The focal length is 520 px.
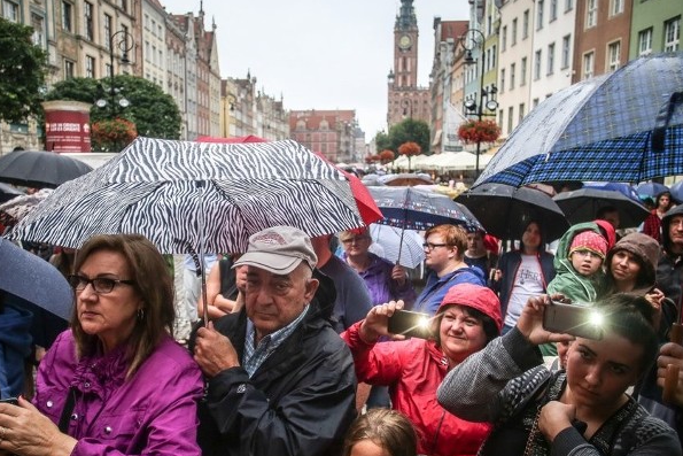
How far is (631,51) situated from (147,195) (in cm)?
2475

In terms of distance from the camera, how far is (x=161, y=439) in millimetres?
1554

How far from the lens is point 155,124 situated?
30606 millimetres

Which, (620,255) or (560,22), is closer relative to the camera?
(620,255)

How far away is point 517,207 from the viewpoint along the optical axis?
5348 mm

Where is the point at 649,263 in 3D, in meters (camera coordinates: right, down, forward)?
(2.18, 0.26, 3.81)

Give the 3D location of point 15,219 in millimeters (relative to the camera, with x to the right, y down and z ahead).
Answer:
(-3478, -82, 5367)

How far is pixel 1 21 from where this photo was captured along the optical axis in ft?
49.8

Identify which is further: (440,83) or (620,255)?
(440,83)

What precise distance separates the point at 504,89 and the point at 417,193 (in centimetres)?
3551

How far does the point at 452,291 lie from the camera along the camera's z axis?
8.51 feet

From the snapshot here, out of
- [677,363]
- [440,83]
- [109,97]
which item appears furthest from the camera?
[440,83]

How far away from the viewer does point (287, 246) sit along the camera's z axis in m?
2.00

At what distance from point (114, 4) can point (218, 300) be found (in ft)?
141

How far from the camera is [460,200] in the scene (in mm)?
5772

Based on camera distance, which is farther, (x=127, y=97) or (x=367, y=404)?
(x=127, y=97)

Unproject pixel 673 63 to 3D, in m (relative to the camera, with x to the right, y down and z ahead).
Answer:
(1.11, -0.55, 1.85)

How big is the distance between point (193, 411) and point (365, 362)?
995 millimetres

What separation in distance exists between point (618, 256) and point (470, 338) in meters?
2.01

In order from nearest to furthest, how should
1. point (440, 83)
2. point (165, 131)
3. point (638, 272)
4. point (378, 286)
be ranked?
point (638, 272)
point (378, 286)
point (165, 131)
point (440, 83)

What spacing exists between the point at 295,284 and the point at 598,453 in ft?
3.76

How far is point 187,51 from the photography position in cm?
6164

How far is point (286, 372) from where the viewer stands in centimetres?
188
